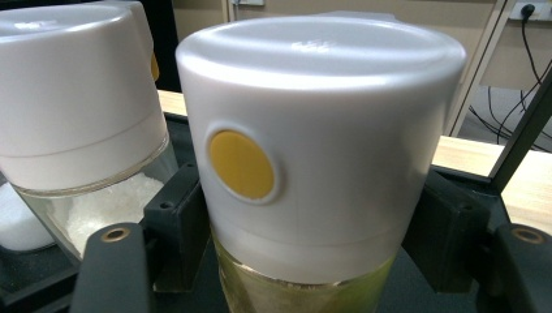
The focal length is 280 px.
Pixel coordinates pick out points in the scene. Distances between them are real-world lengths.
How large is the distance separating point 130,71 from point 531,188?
0.304 metres

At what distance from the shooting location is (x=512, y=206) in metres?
0.218

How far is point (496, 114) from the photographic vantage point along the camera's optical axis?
1.636 metres

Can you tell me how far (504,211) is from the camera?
19.5 cm

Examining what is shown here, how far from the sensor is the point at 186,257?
6.8cm

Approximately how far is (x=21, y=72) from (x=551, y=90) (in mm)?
250

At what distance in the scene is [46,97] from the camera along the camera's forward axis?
0.078 m

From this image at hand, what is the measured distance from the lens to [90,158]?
92 millimetres

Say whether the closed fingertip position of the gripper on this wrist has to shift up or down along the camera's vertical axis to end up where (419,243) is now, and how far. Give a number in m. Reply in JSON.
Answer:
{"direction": "down", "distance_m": 0.017}

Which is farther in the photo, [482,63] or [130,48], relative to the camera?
[482,63]

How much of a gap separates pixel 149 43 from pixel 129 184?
57 mm

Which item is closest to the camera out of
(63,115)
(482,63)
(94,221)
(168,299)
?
(63,115)

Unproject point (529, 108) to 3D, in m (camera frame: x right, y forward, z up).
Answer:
(0.164, 0.182, 0.031)

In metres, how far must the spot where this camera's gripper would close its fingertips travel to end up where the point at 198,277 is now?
0.092

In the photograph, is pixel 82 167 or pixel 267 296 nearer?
pixel 267 296

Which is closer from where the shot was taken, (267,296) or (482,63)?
(267,296)

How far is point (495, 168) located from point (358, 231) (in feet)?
0.723

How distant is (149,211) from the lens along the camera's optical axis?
0.065 metres

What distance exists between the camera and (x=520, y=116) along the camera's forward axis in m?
1.618

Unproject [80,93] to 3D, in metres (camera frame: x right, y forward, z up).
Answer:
(-0.058, 0.083, 0.019)

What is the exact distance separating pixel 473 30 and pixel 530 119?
4.220 feet

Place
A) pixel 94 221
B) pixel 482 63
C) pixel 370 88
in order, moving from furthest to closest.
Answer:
pixel 482 63, pixel 94 221, pixel 370 88

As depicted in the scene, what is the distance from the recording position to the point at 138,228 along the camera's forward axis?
0.064 m

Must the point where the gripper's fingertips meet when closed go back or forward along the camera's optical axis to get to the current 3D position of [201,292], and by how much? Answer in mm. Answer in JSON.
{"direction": "forward", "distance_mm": 37}

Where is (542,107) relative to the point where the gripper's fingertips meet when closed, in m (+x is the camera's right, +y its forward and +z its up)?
(0.156, 0.061, 0.037)

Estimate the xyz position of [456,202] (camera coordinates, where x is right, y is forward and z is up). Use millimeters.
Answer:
(43, 66, -11)
